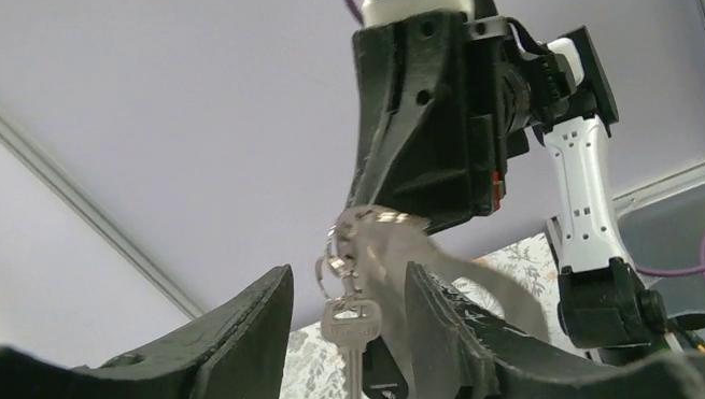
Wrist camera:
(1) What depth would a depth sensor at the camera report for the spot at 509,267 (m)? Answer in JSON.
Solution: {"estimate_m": 0.744}
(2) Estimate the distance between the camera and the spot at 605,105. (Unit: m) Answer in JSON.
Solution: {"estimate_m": 0.526}
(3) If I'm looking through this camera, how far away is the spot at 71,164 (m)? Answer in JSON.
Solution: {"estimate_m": 0.862}
